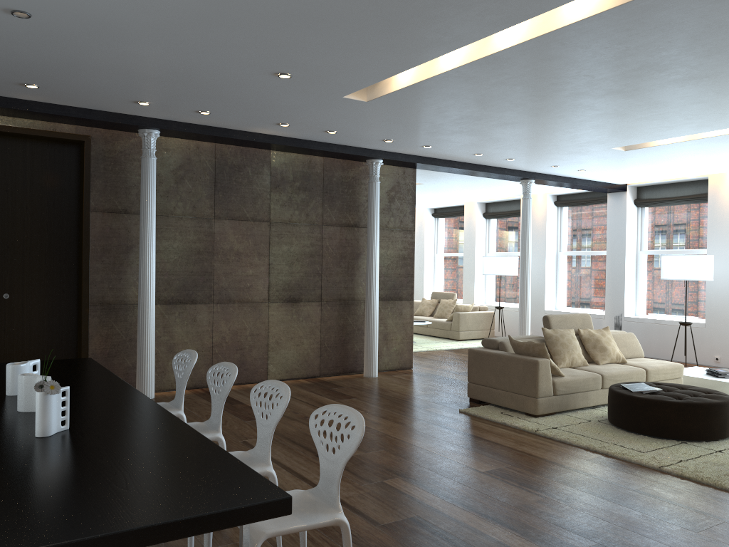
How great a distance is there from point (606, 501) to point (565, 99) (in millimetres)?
3450

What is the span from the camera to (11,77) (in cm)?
529

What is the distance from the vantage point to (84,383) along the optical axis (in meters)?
3.78

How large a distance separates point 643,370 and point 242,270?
480 cm

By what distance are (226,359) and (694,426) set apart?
5001mm

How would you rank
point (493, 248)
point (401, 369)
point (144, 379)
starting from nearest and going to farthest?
point (144, 379) < point (401, 369) < point (493, 248)

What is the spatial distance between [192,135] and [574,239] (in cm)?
827

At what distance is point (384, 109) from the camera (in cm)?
613

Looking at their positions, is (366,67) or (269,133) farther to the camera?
(269,133)

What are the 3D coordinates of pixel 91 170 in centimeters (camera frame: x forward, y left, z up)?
(674, 291, 110)

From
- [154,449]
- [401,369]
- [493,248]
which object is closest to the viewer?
[154,449]

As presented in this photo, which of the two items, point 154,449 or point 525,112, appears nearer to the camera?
point 154,449

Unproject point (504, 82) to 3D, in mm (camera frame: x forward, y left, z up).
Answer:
(5203, -1153, 1569)

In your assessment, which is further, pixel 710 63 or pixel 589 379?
pixel 589 379

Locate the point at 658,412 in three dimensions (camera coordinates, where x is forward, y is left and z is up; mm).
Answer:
(5448, -2540, -1195)

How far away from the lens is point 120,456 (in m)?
2.36

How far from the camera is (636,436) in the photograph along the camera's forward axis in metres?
5.54

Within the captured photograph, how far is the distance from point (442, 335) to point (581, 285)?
2.94 metres

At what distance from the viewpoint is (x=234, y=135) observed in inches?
282

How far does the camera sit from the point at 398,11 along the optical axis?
12.4 feet

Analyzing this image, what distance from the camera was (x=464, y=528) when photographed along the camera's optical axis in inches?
140

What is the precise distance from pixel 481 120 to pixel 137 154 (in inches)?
148

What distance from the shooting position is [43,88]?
5.62 metres
